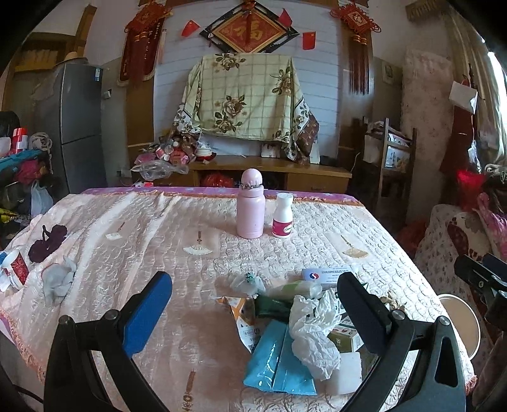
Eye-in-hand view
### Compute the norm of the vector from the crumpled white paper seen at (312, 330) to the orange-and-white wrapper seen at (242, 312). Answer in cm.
My estimate is 9.7 cm.

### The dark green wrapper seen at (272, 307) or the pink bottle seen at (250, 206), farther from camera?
I'd go with the pink bottle.

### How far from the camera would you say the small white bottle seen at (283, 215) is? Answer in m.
Roughly 0.465 m from the viewpoint.

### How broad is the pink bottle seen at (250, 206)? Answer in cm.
6.8 cm wide.

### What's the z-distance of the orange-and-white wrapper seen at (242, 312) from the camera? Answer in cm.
That's 24.3 cm.

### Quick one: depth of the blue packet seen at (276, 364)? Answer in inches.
It's roughly 7.0 in from the lens.

